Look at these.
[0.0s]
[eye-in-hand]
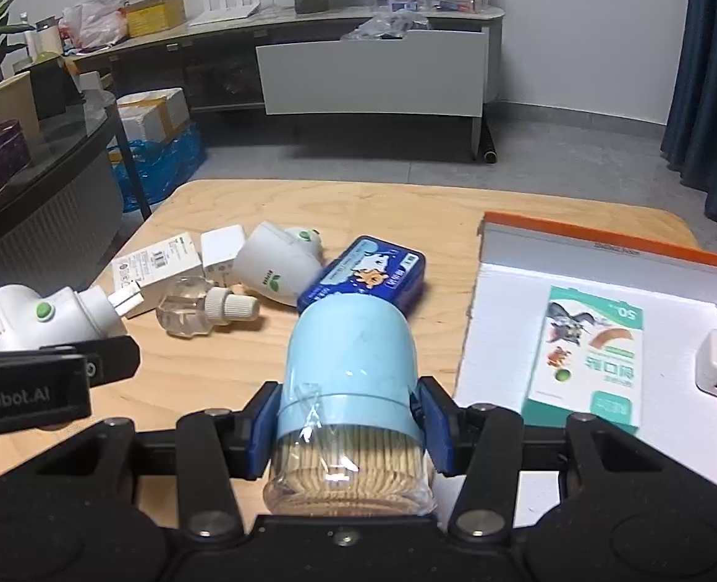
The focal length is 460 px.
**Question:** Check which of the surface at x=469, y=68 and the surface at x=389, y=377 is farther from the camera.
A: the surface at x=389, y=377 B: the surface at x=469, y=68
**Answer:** B: the surface at x=469, y=68

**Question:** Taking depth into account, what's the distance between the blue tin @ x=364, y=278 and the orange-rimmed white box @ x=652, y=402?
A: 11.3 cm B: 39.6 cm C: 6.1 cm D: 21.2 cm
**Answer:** D: 21.2 cm

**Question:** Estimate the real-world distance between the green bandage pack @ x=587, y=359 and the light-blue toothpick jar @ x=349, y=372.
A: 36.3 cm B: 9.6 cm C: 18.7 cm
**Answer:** C: 18.7 cm

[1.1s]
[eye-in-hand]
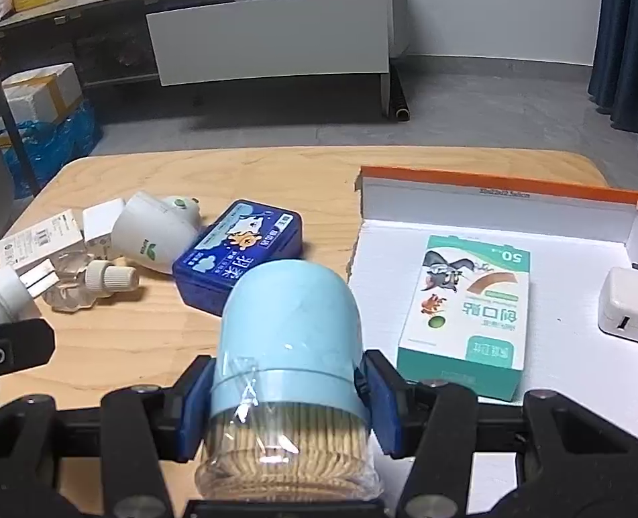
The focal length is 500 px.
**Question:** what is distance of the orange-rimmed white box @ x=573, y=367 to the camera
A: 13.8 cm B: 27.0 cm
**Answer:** B: 27.0 cm

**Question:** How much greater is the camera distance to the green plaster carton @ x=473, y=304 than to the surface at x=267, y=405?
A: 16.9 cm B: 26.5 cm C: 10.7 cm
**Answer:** A: 16.9 cm

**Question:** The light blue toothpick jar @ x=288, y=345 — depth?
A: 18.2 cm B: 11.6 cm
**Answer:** B: 11.6 cm

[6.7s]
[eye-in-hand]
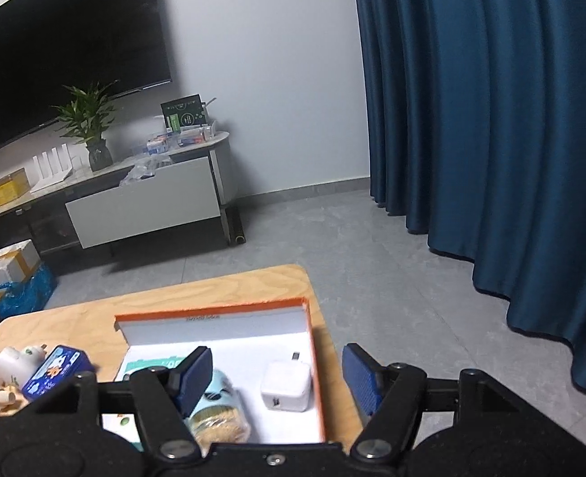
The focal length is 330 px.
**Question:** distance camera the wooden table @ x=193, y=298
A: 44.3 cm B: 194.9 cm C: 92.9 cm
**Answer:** A: 44.3 cm

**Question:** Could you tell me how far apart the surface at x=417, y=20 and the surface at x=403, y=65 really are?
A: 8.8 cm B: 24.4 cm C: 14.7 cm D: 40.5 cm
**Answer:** B: 24.4 cm

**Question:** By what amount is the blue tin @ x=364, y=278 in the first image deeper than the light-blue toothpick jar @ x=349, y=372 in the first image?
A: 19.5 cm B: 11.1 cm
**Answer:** A: 19.5 cm

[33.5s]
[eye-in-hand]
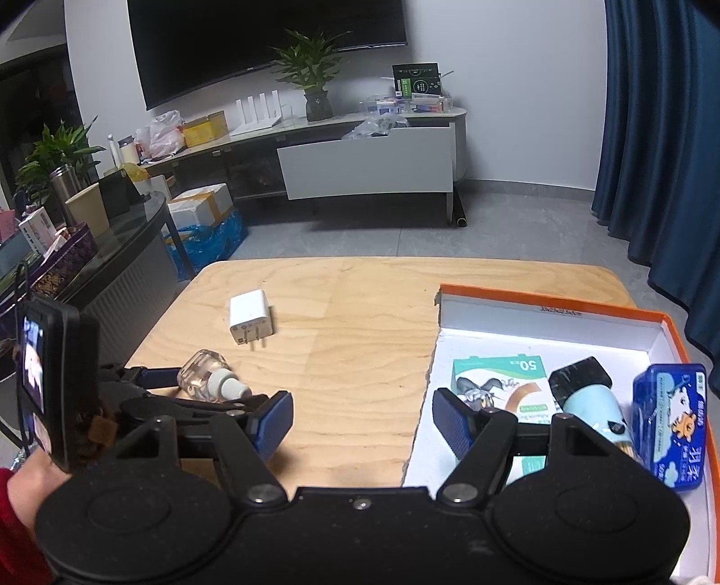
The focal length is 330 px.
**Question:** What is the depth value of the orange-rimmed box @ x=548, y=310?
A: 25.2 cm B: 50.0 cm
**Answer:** A: 25.2 cm

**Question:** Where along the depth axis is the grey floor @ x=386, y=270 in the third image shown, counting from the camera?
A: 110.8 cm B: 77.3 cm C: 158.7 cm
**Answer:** A: 110.8 cm

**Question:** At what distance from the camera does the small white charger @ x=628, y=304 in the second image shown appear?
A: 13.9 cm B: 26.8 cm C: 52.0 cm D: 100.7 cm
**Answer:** B: 26.8 cm

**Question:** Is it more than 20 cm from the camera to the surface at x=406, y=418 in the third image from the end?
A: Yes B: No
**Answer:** B: No

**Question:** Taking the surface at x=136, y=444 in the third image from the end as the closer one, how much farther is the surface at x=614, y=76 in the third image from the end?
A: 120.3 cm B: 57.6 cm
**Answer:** A: 120.3 cm

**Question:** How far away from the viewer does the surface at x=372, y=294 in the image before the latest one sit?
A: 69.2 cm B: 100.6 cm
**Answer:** B: 100.6 cm

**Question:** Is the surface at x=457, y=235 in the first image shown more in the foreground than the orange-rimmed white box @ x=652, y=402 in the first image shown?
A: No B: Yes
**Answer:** A: No

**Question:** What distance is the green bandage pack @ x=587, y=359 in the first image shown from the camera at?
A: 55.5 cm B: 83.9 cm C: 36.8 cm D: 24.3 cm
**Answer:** D: 24.3 cm

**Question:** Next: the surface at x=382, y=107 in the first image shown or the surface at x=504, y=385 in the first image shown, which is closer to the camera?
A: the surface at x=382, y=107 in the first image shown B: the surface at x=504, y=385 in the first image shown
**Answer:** B: the surface at x=504, y=385 in the first image shown

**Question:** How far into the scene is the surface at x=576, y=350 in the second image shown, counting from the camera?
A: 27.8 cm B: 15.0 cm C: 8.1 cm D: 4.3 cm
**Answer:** A: 27.8 cm

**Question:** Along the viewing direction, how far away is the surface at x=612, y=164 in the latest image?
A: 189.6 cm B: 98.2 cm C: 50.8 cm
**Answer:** B: 98.2 cm

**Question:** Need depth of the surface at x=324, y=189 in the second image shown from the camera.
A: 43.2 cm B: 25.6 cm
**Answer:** A: 43.2 cm

